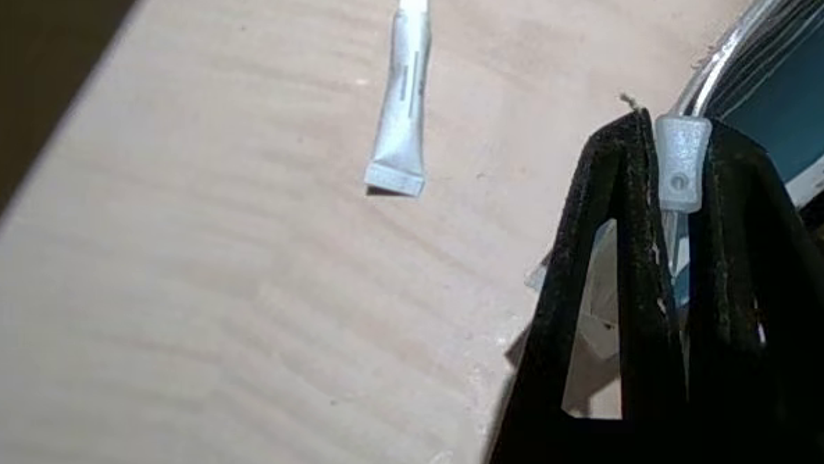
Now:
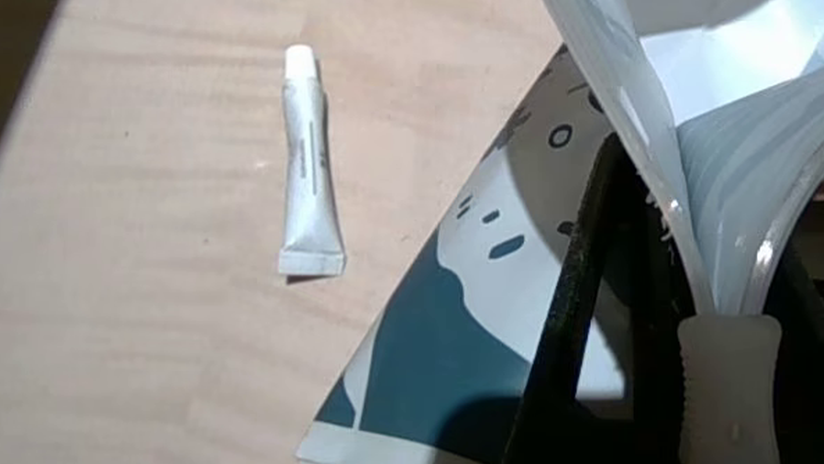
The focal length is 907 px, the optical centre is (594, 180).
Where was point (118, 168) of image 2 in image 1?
[231, 59]
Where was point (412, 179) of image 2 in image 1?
[496, 123]
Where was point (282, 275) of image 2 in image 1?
[365, 186]
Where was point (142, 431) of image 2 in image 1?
[213, 299]
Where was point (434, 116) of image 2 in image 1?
[526, 70]
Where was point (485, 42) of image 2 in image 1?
[584, 12]
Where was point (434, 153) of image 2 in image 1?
[520, 104]
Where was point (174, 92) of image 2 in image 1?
[293, 0]
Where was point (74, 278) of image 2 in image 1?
[175, 150]
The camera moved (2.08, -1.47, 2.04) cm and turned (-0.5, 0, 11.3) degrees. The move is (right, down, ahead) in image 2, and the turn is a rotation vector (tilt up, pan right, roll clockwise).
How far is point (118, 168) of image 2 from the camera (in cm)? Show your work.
Same point in image 1: (231, 59)
Lens distortion: small
Without the rotation = (231, 59) rotated by (0.5, 0, -11.3) degrees = (213, 125)
Shift in x = 213 - 118 = 95 px
Pixels from centre = 213 - 594 = -381 px
Depth = (focal length * move right - pixels from centre * move ahead) / shift = (907 * 2.08 - (-381) * 2.04) / 95 = (1886.56 - (-777.24)) / 95 = 2663.8 / 95 = 28.0 cm
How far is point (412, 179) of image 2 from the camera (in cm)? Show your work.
Same point in image 1: (496, 123)
Lens distortion: small
Without the rotation = (496, 123) rotated by (0.5, 0, -11.3) degrees = (486, 135)
Shift in x = 486 - 412 = 74 px
Pixels from centre = 486 - 594 = -108 px
Depth = (focal length * move right - pixels from centre * move ahead) / shift = (907 * 2.08 - (-108) * 2.04) / 74 = (1886.56 - (-220.32)) / 74 = 2106.88 / 74 = 28.5 cm
